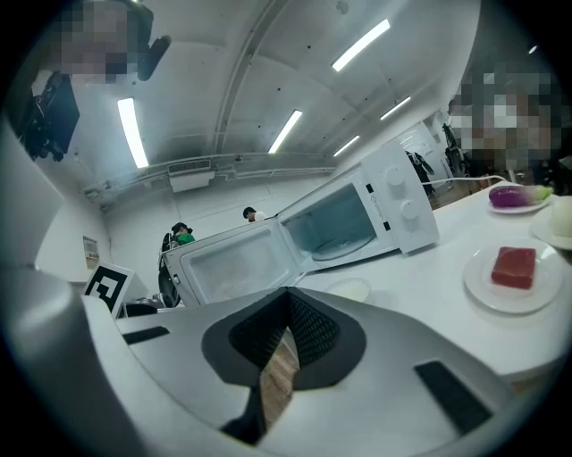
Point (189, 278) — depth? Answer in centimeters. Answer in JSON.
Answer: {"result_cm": 24.6}
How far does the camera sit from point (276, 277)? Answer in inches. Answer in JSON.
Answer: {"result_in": 15.8}
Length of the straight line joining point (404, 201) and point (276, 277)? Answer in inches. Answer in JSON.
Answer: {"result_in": 15.4}
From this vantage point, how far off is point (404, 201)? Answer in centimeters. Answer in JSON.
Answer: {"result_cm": 22.5}
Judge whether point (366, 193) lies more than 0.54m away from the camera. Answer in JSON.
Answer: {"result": false}
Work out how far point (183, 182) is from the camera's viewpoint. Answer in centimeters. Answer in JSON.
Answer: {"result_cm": 253.3}
